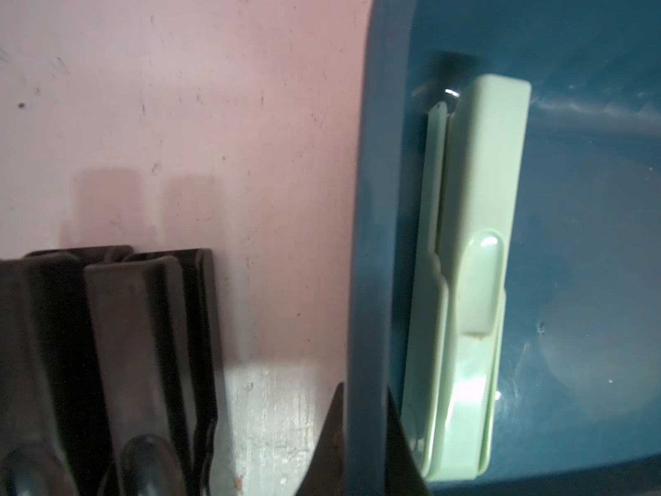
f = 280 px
Query: How far does pixel (559, 273) lie from the point of view of this shot? In cm, please.
Result: about 12.3 centimetres
Query: At what distance from the camera does pixel (251, 279) appear? In cm, please.
Result: about 11.7 centimetres
Query: how far away is pixel (491, 157) from the camera in this shot
In cm, please.
Result: about 9.3 centimetres
Query: What's the depth of pixel (188, 107) in this frame? In cm, please.
Result: about 11.0 centimetres
Query: Need depth of pixel (222, 447) from the camera. In cm, please.
Result: about 12.2 centimetres
Query: please estimate depth for pixel (570, 142)
In cm, please.
Result: about 11.8 centimetres
Query: In this picture, how far from the camera is pixel (334, 332)? In cm, please.
Result: about 12.3 centimetres
